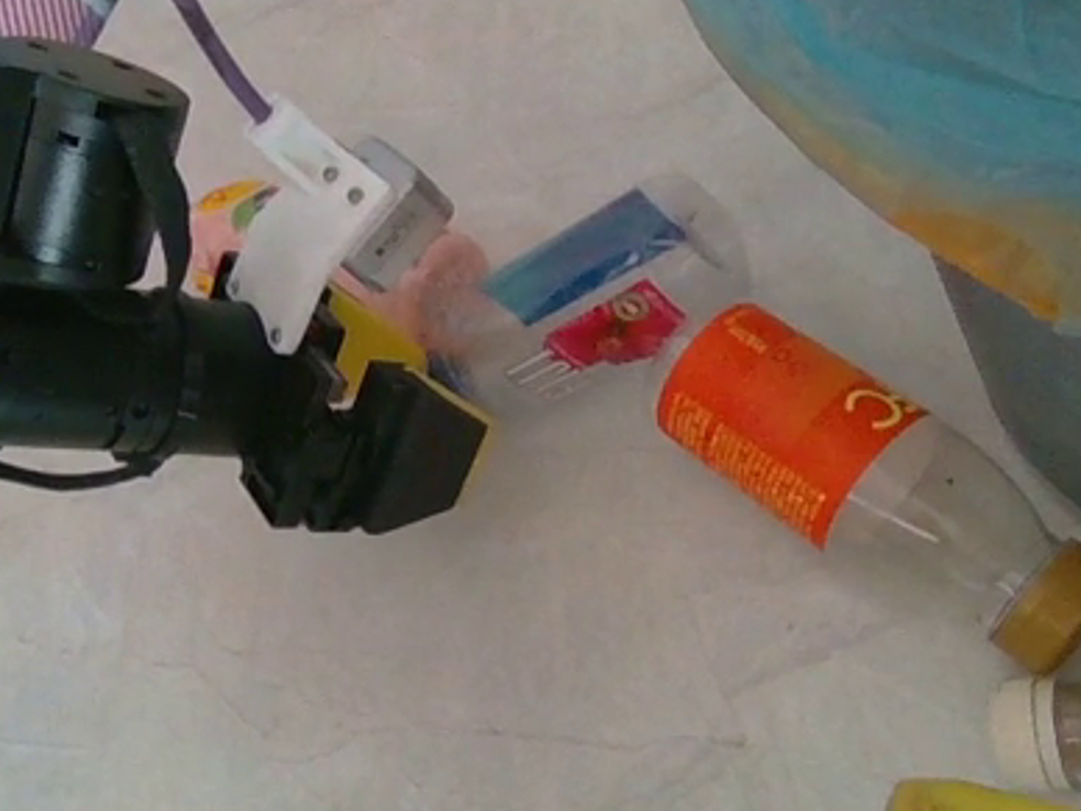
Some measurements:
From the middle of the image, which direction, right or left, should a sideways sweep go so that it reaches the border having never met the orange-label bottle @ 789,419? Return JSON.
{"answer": "left"}
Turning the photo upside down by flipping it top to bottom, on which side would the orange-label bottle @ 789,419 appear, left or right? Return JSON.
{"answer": "right"}
